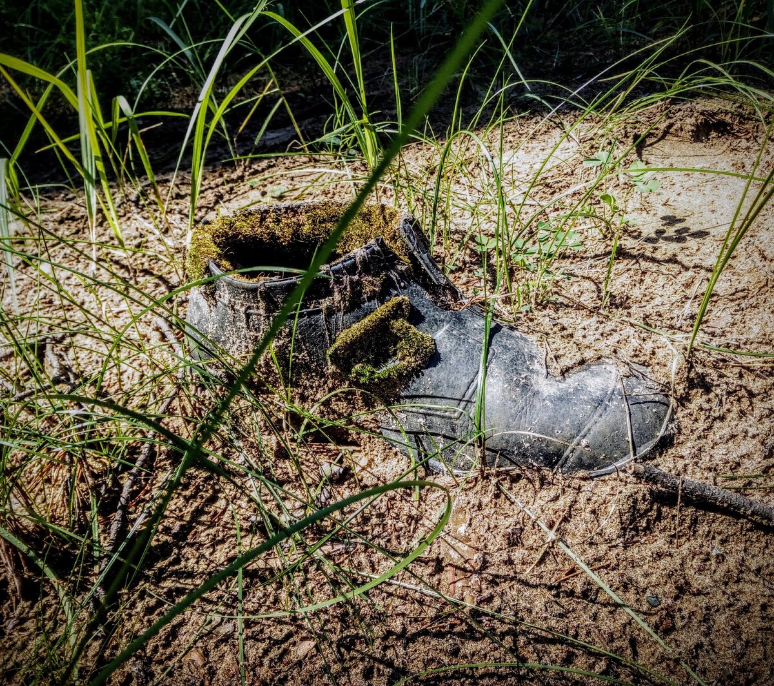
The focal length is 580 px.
What is the real-world size of the abandoned boot located at (411, 345) at its longest?
A) 15cm B) 59cm C) 8cm D) 30cm
D
What would you say the width of the abandoned boot located at (411, 345) is?
A) 5cm B) 10cm
B
what depth is the abandoned boot located at (411, 345) at
A) 71cm B) 35cm C) 143cm D) 288cm
B
